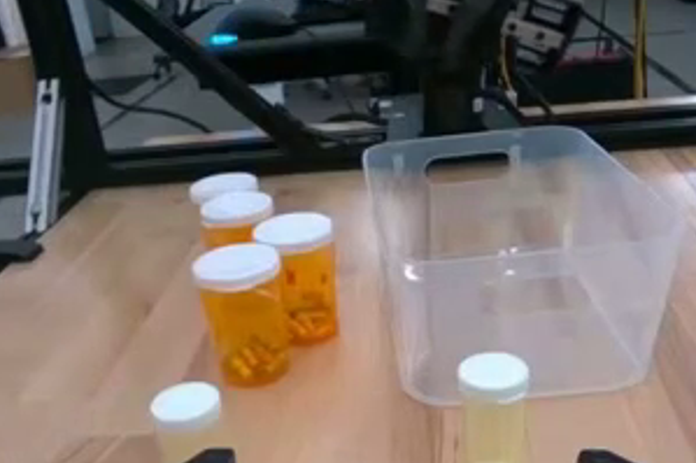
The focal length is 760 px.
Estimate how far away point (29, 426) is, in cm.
36.9
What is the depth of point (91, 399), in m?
0.39
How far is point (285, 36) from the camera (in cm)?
102.1
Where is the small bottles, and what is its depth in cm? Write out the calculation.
Pixel: (492, 429)
Edge pixels: (462, 430), (524, 430)
Size in pixels = 524 - 462 = 62 px
Actual size ≈ 2.3 cm
Depth = focal length · actual size / size in pixels = 760 · 2.3 / 62 = 28.2 cm
